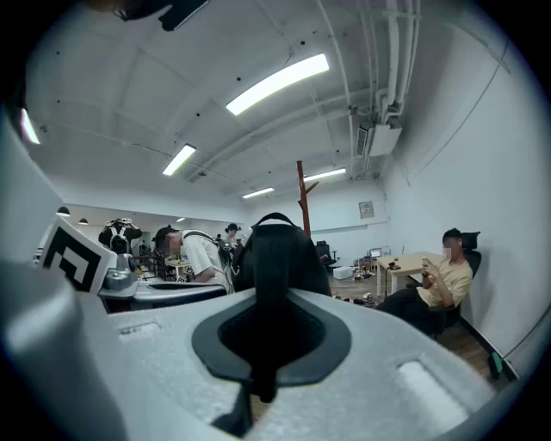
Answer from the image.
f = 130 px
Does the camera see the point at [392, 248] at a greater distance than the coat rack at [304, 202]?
Yes.
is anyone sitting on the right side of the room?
yes, someone is sitting in a chair on the right.
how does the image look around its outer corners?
dark, with a fisheye vignette
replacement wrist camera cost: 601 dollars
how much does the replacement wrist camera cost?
the replacement wrist camera costs 601 dollars.
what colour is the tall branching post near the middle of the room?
reddish brown
